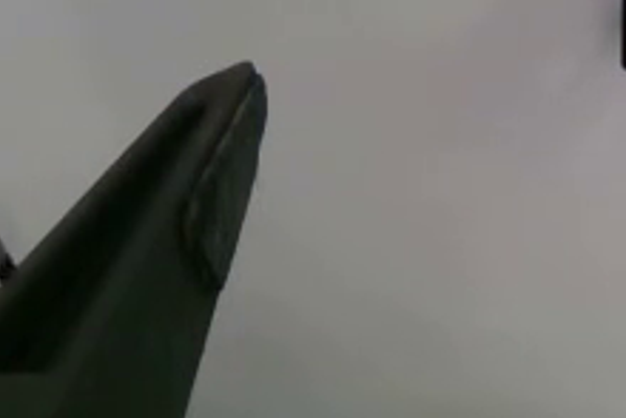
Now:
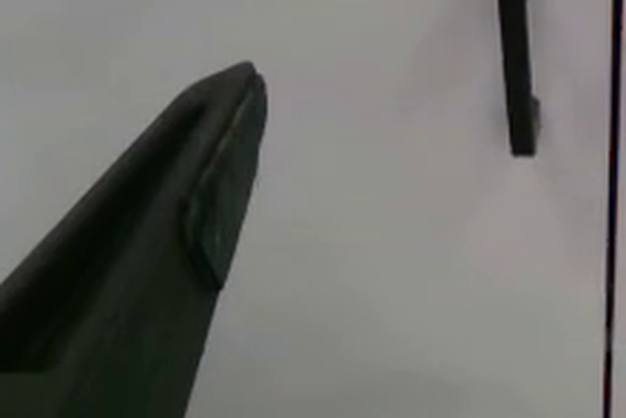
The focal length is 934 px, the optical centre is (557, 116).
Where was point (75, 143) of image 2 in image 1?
[128, 28]
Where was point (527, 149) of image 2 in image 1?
out of view
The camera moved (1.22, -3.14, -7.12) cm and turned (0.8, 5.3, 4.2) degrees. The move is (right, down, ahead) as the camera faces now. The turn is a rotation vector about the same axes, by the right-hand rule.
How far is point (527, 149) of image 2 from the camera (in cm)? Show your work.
Match in image 1: out of view, so can't triangulate
Estimated depth: about 41.5 cm
